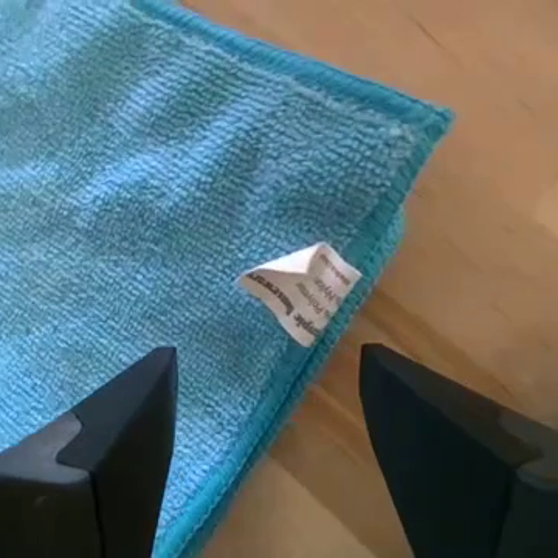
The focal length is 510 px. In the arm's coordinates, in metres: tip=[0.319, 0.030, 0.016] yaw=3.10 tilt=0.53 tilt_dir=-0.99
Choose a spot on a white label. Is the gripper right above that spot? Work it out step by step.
White label: at (303, 290)
Spot straight below the gripper: (293, 357)
Gap right in the picture ~ 0.005 m
Gap up in the picture ~ 0.017 m
Picture right, in the arm's axes = (cos(yaw), sin(yaw)) = (cos(3.10), sin(3.10)) = (-0.999, 0.042)
Picture up, in the arm's axes = (-sin(yaw), cos(yaw)) = (-0.042, -0.999)
Move = gap right * picture right + gap up * picture up = 0.005 * (-0.999, 0.042) + 0.017 * (-0.042, -0.999) = (-0.006, -0.017) m
Target = tip + move = (0.319, 0.030) + (-0.006, -0.017) = (0.313, 0.013) m
Distance to move = sqrt((-0.006)**2 + (-0.017)**2) = 0.018 m
Lined up (within 0.02 m)? 0.018 < 0.02, so yes
